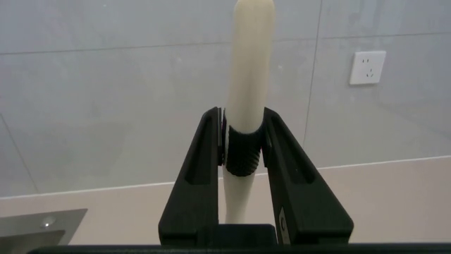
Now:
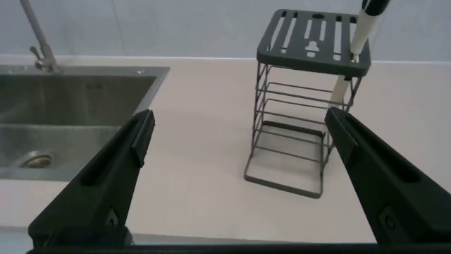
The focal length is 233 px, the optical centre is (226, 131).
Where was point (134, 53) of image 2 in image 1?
[47, 190]
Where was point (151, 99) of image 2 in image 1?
out of view
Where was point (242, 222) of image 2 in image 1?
out of view
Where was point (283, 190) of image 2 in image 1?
out of view
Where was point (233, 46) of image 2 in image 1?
[160, 172]
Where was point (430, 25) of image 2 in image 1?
[345, 138]
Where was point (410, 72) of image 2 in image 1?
[338, 184]
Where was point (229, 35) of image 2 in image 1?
[154, 163]
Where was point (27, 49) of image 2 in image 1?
out of view
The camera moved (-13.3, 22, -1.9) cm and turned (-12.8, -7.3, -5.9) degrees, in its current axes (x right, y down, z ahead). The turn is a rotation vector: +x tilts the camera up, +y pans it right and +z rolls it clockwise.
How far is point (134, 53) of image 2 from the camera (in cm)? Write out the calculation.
Same point in image 1: (47, 190)
Lens distortion: small
Corrected for the turn = (47, 190) rotated by (12.8, 7.3, 5.9) degrees = (91, 119)
Shift in y = 119 - 53 = 66 px
Pixels from centre = 119 - 131 = -12 px
Depth = (focal length * move down - pixels from centre * move ahead) / shift = (233 * 22 - (-12) * (-1.9)) / 66 = (5126 - 22.8) / 66 = 5103.2 / 66 = 77.3 cm
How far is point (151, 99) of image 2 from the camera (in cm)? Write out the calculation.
Same point in image 1: out of view, so can't triangulate
Depth ~ 56.5 cm
